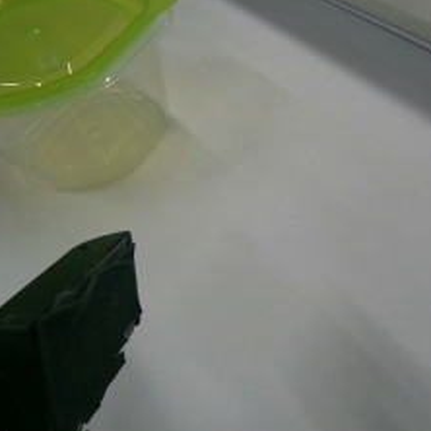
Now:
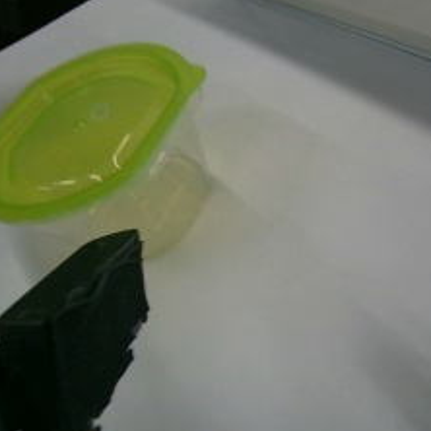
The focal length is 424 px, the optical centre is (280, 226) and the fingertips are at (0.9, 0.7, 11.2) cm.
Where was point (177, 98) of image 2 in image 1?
[144, 15]
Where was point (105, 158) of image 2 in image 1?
[56, 66]
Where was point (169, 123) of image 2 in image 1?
[133, 38]
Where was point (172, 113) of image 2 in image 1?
[137, 29]
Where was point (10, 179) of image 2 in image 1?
out of view
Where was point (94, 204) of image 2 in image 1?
[37, 107]
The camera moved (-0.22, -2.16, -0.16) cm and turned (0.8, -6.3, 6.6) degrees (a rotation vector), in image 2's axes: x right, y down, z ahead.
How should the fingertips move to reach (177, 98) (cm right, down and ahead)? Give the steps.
Same point in image 1: (144, 15)
Lens distortion: small
Corrected for the turn = (144, 15) rotated by (-0.8, 6.3, -6.6) degrees = (173, 42)
Parallax in y = 42 - 98 = -56 px
Pixels from centre = 42 - 226 = -184 px
Depth = (focal length · move down - pixels from centre · move ahead) / parallax = (424 · (-2.16) - (-184) · (-0.16)) / (-56) = (-915.84 - 29.44) / (-56) = -945.28 / (-56) = 16.9 cm
Right of the camera = (x - centre x) · depth / focal length = (177 - 280) · 16.9 / 424 = -4.1 cm
Down from the camera = (y - centre y) · depth / focal length = (98 - 226) · 16.9 / 424 = -5.1 cm
Offset = (right, down, depth) - fingertips = (-4.1, -5.1, 16.9) - (0.9, 0.7, 11.2) = (-5.0, -5.8, 5.7) cm
Between the fingers? no
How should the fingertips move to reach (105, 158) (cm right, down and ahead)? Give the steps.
Same point in image 1: (56, 66)
Lens distortion: small
Corrected for the turn = (56, 66) rotated by (-0.8, 6.3, -6.6) degrees = (98, 103)
Parallax in y = 103 - 158 = -55 px
Pixels from centre = 103 - 226 = -123 px
Depth = (focal length · move down - pixels from centre · move ahead) / parallax = (424 · (-2.16) - (-123) · (-0.16)) / (-55) = (-915.84 - 19.68) / (-55) = -935.52 / (-55) = 17.0 cm
Right of the camera = (x - centre x) · depth / focal length = (105 - 280) · 17.0 / 424 = -7.0 cm
Down from the camera = (y - centre y) · depth / focal length = (158 - 226) · 17.0 / 424 = -2.7 cm
Offset = (right, down, depth) - fingertips = (-7.0, -2.7, 17.0) - (0.9, 0.7, 11.2) = (-7.9, -3.4, 5.8) cm
Between the fingers? no
